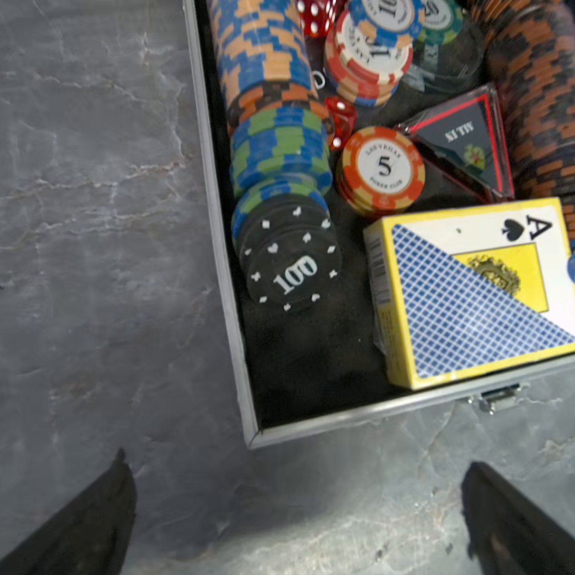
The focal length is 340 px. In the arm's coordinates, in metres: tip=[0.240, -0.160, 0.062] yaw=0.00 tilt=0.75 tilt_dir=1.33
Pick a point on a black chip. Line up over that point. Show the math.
Black chip: at (291, 269)
Going straight down, the gripper lands at: (264, 452)
Gap right in the picture: about 0.003 m
Gap up in the picture: about 0.065 m
Picture right, in the arm's axes = (cos(yaw), sin(yaw)) = (cos(0.00), sin(0.00)) = (1.000, 0.000)
Picture up, in the arm's axes = (-sin(yaw), cos(yaw)) = (0.000, 1.000)
Move = gap right * picture right + gap up * picture up = 0.003 * (1.000, 0.000) + 0.065 * (0.000, 1.000) = (0.003, 0.065) m
Goal = tip + move = (0.240, -0.160) + (0.003, 0.065) = (0.243, -0.095) m
Length of the move = sqrt(0.003^2 + 0.065^2) = 0.065 m
Already lined up (within 0.02 m)? 0.065 >= 0.02, so no
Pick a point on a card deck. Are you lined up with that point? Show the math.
Card deck: at (477, 289)
Going straight down, the gripper lands at: (264, 452)
Gap right in the picture: about 0.081 m
Gap up in the picture: about 0.061 m
Picture right, in the arm's axes = (cos(yaw), sin(yaw)) = (cos(0.00), sin(0.00)) = (1.000, 0.000)
Picture up, in the arm's axes = (-sin(yaw), cos(yaw)) = (0.000, 1.000)
Move = gap right * picture right + gap up * picture up = 0.081 * (1.000, 0.000) + 0.061 * (0.000, 1.000) = (0.081, 0.061) m
Goal = tip + move = (0.240, -0.160) + (0.081, 0.061) = (0.321, -0.099) m
Length of the move = sqrt(0.081^2 + 0.061^2) = 0.101 m
Lined up (within 0.02 m)? 0.101 >= 0.02, so no
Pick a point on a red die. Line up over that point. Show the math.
Red die: at (343, 115)
Going straight down, the gripper lands at: (264, 452)
Gap right in the picture: about 0.027 m
Gap up in the picture: about 0.134 m
Picture right, in the arm's axes = (cos(yaw), sin(yaw)) = (cos(0.00), sin(0.00)) = (1.000, 0.000)
Picture up, in the arm's axes = (-sin(yaw), cos(yaw)) = (0.000, 1.000)
Move = gap right * picture right + gap up * picture up = 0.027 * (1.000, 0.000) + 0.134 * (0.000, 1.000) = (0.027, 0.134) m
Goal = tip + move = (0.240, -0.160) + (0.027, 0.134) = (0.267, -0.026) m
Length of the move = sqrt(0.027^2 + 0.134^2) = 0.137 m
Already lined up (within 0.02 m)? 0.137 >= 0.02, so no
